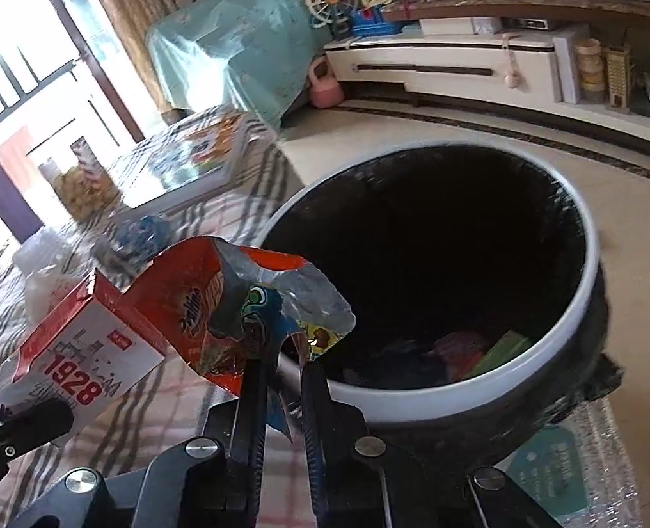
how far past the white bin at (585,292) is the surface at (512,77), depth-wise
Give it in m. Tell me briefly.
Close to 0.936 metres.
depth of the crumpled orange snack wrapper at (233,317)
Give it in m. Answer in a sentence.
The camera is 0.116 metres from the crumpled orange snack wrapper at (233,317).
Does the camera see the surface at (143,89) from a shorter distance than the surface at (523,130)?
no
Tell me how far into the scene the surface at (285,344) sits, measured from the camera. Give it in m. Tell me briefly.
Approximately 0.120 metres.
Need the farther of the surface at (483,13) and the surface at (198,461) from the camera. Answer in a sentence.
The more distant is the surface at (483,13).
